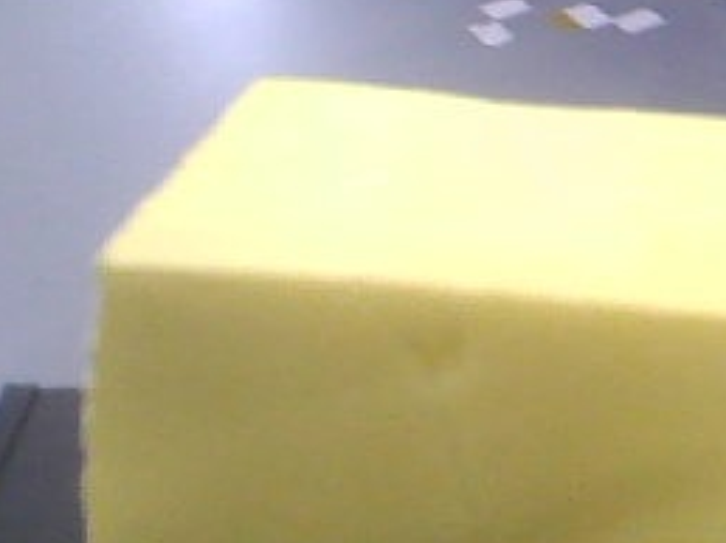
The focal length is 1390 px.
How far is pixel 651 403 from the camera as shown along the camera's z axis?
0.264 ft

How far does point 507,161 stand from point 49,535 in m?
0.039

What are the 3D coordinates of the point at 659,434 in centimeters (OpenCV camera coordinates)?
(1.7, 0.9, 8.1)

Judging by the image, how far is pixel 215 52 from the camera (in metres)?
2.174

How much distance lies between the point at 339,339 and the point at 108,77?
2.128 meters

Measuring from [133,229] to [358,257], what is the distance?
0.014m

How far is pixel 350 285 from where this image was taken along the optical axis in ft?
0.265

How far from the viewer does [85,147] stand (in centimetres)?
201.4

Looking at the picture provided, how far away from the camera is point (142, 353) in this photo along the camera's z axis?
0.083 m

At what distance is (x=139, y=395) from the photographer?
0.084 meters

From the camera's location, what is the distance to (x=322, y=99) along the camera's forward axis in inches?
4.20

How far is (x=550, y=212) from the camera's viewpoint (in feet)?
0.289

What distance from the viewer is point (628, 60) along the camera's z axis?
200.9 centimetres

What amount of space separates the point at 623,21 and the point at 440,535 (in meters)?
2.092

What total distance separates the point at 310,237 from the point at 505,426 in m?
0.016

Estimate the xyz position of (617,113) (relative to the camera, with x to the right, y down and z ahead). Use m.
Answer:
(0.019, -0.012, 0.104)

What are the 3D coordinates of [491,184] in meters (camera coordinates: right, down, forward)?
(0.008, -0.006, 0.092)

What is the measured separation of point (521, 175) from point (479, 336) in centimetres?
1.7
